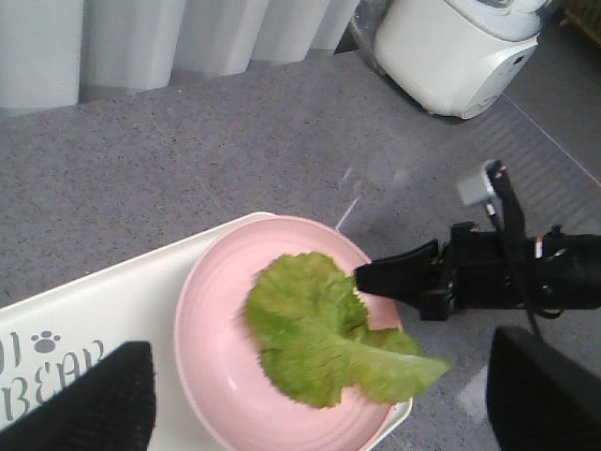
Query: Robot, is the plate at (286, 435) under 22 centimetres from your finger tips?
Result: No.
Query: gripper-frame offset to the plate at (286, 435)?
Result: 2.2 centimetres to the left, 22.3 centimetres down, 22.3 centimetres forward.
